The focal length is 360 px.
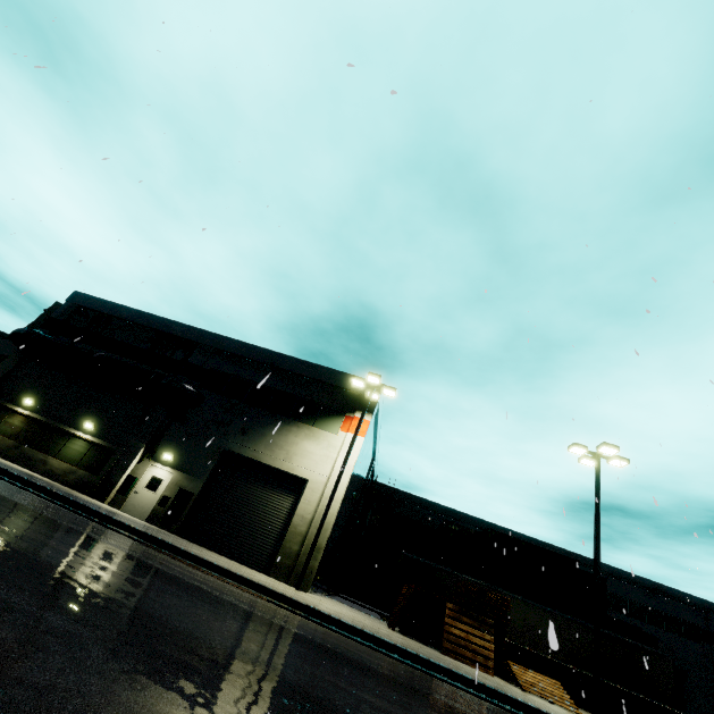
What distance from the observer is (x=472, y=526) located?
122 feet

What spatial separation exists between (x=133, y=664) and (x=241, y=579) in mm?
8937

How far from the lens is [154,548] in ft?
36.1

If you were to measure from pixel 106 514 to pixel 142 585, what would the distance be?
305 inches

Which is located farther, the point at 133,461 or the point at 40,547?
the point at 133,461

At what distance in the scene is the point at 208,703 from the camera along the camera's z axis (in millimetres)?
2943

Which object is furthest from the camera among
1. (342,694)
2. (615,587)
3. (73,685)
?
(615,587)

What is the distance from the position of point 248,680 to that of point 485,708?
7.24 meters

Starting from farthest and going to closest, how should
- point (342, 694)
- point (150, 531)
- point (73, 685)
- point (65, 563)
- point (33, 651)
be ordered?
1. point (150, 531)
2. point (65, 563)
3. point (342, 694)
4. point (33, 651)
5. point (73, 685)

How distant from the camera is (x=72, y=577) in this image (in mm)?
4769

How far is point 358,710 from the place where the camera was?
14.2 feet

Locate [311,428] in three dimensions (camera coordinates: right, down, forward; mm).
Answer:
(-2538, 4119, 20187)

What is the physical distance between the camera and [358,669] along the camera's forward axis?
6533 mm

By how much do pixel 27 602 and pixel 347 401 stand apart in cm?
1783

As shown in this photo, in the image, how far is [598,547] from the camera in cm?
1507

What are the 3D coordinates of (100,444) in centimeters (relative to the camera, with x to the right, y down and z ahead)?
(-1411, 494, 2000)

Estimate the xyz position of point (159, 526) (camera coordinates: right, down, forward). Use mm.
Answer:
(-9580, 8318, 17611)

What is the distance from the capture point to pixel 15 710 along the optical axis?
1.97 metres

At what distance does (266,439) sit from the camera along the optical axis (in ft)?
65.2

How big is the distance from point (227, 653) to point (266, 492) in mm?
15045

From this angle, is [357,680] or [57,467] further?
[57,467]

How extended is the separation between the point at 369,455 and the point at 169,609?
22736mm

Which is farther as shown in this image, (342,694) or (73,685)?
(342,694)
